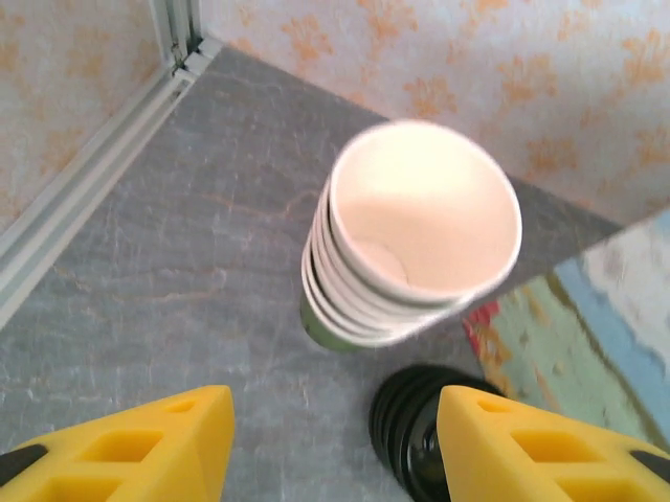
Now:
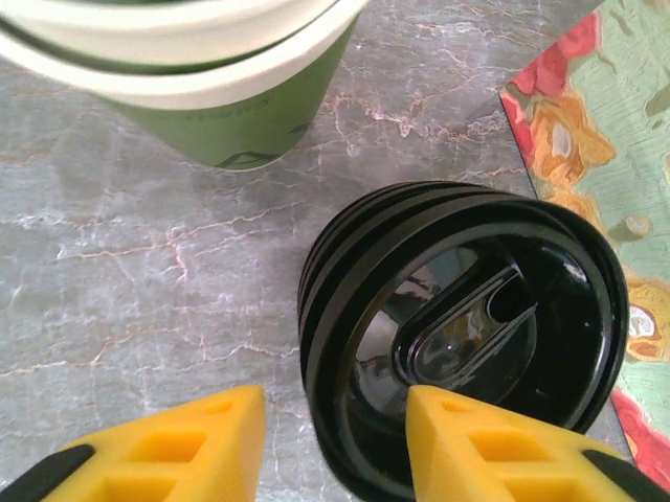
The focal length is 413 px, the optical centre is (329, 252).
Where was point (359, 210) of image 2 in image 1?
[407, 376]
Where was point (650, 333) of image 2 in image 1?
hidden
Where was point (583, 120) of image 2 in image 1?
[498, 339]
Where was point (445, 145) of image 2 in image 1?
[436, 344]
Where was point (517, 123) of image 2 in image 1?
[471, 335]
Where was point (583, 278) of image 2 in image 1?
hidden
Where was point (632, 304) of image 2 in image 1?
hidden
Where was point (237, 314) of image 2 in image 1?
[332, 427]
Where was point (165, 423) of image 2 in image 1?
on the gripper
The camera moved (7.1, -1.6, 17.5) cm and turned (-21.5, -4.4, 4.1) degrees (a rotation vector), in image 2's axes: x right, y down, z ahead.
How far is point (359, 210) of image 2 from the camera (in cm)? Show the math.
Same point in image 1: (407, 376)
Lens distortion: small
Without the rotation = (407, 376) rotated by (21.5, 4.4, -4.1) degrees = (440, 211)
Shift in x = 440 - 359 = 81 px
Pixels from centre = 440 - 329 = 111 px
Depth = (focal length · move right - pixels from centre · move ahead) / shift = (413 · 7.1 - 111 · 17.5) / 81 = (2932.3 - 1942.5) / 81 = 989.8 / 81 = 12.2 cm
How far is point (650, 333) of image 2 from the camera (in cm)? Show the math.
Same point in image 1: hidden, so can't triangulate
Depth ≈ 15.3 cm
